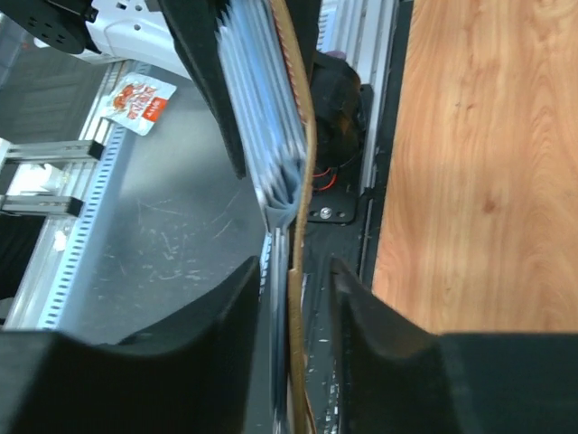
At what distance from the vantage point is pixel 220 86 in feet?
0.50

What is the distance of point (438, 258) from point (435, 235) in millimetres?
26

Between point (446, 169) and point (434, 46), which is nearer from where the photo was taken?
point (446, 169)

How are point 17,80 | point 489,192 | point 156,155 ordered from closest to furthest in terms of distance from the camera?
point 489,192 → point 156,155 → point 17,80

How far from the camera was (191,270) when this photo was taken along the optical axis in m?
0.54

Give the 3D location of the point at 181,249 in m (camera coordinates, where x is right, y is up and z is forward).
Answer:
(-0.153, -0.046, 0.565)

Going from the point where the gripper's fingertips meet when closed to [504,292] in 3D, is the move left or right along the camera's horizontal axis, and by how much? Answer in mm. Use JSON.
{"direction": "right", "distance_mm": 211}

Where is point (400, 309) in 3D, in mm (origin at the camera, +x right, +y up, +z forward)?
(120, -99, 409)

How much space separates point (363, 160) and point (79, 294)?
1.576ft

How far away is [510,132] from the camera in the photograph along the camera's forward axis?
42.3cm

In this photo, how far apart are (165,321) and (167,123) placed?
64.1 cm

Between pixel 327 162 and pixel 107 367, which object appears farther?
pixel 327 162

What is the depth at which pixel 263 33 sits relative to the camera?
0.379 feet

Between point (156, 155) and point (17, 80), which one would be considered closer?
point (156, 155)

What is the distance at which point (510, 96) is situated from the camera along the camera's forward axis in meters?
0.44

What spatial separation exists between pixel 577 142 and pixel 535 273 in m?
0.15

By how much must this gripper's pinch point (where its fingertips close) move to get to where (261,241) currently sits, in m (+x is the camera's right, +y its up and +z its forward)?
(-0.038, -0.014, 0.362)

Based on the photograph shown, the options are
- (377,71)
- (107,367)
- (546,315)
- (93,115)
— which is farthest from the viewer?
(93,115)

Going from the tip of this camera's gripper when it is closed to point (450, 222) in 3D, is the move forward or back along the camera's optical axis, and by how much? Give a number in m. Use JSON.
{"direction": "forward", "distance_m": 0.269}

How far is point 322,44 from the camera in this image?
1.935 feet

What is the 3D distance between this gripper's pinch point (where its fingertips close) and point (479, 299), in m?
0.30

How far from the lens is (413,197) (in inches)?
17.57

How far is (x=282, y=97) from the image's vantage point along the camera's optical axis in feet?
0.37

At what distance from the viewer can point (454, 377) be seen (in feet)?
0.10

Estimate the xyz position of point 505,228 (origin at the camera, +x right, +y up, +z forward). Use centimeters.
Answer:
(22.6, -1.2, 39.2)

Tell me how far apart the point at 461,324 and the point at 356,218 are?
16.6cm
